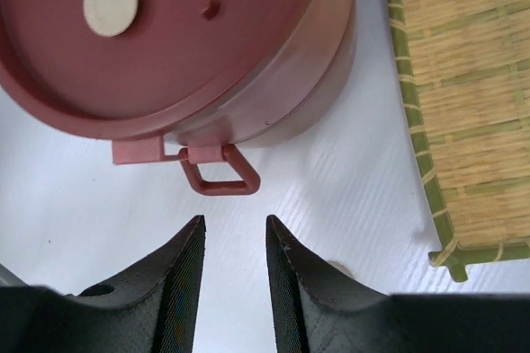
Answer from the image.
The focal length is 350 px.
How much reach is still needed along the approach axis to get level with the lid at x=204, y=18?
1.1 inches
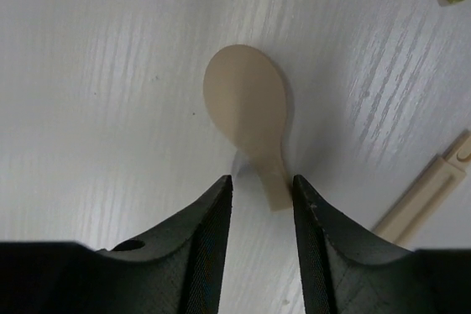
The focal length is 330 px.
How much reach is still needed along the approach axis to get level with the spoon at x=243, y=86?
1.0 inches
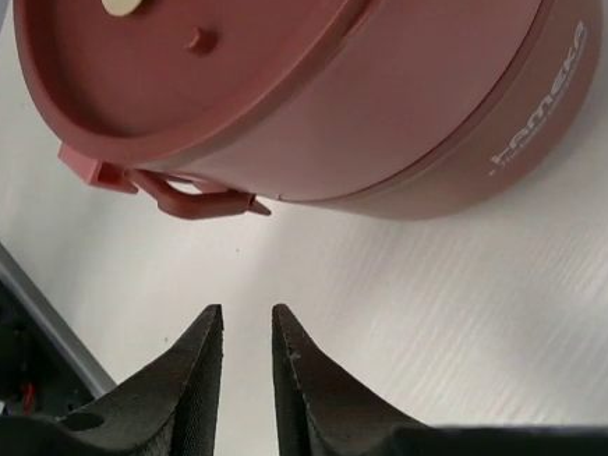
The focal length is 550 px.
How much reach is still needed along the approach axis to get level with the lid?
1.9 inches
